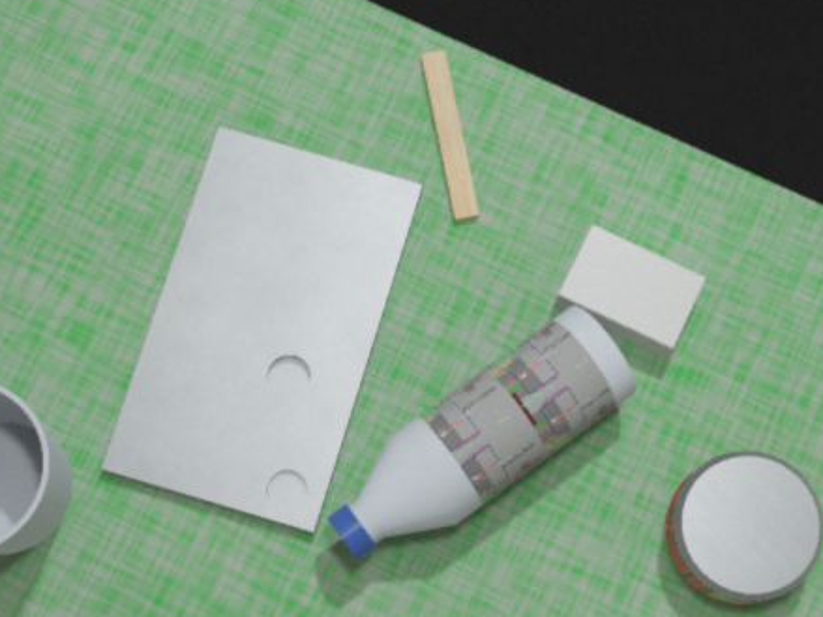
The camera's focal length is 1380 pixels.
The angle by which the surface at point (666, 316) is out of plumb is 90 degrees.
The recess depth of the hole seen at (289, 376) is 0.006 m.
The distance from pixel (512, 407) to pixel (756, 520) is 0.152 m.
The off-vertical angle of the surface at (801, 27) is 0 degrees.
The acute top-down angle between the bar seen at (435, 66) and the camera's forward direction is 10 degrees.
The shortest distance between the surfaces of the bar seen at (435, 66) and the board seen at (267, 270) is 0.015 m.
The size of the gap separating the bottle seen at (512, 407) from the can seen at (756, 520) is 0.056 m.
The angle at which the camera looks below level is 75 degrees.
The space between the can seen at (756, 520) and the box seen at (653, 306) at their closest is 0.067 m.
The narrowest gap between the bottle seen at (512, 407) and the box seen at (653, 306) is 0.007 m.
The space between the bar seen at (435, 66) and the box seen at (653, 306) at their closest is 0.064 m.
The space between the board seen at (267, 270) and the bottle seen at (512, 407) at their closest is 0.015 m.
